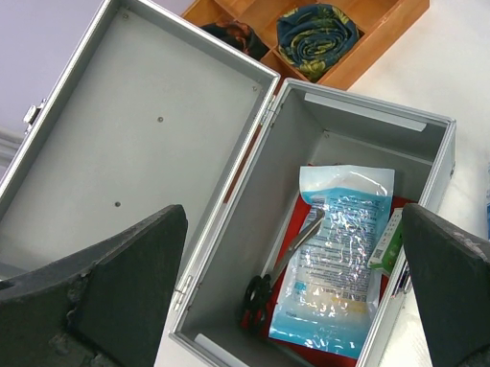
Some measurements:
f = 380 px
sideways offset the open case at 368,131 vs gripper
Answer: Close to 7.6 centimeters to the right.
Suppose you drive the end effector forward by 14 centimeters. Would you still come up short of the open case at 368,131? Return a boolean.
Answer: true
The medicine kit at 129,126, left or right of the fingertips, and how much?
Answer: About 14.8 centimeters to the left, I think.
distance camera the medicine kit at 129,126
Answer: 33.8 centimeters.
